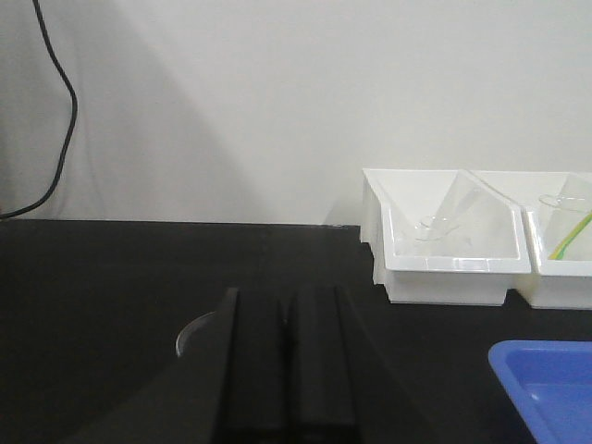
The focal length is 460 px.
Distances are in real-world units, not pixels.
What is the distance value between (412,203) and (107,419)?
0.678 meters

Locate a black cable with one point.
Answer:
(74, 108)

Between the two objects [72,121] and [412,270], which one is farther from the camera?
[72,121]

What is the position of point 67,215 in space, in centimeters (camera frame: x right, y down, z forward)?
(-37.3, 1.6, 80.2)

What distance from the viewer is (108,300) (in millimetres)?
543

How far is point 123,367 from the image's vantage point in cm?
42.7

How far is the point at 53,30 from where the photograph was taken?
713mm

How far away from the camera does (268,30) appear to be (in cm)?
70.0

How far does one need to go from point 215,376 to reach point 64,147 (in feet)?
2.452

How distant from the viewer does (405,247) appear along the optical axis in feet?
2.206

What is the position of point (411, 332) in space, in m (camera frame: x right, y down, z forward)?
(0.132, 0.131, 0.479)

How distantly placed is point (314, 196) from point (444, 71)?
0.280 meters

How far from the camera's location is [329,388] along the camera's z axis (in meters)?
0.076

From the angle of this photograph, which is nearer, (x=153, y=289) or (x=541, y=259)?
(x=541, y=259)

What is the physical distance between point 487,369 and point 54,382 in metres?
0.387

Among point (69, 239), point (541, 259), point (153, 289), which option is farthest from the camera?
point (69, 239)

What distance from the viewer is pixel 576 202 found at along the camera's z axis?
2.121 feet

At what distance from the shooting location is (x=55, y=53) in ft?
2.372
